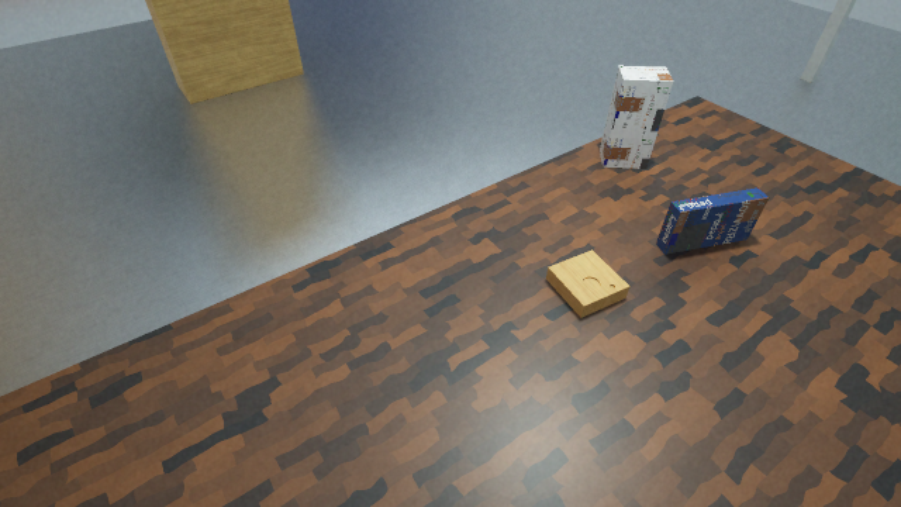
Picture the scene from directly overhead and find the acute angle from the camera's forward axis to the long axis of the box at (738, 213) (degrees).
77
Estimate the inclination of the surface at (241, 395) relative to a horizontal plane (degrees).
0
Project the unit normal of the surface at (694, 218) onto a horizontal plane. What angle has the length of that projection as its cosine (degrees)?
0
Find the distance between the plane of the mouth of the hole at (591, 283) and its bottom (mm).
3
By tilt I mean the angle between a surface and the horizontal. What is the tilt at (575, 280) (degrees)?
0
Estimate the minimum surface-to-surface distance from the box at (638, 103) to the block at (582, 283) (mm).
265
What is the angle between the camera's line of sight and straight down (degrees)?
46
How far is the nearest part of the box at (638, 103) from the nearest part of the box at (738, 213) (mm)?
192
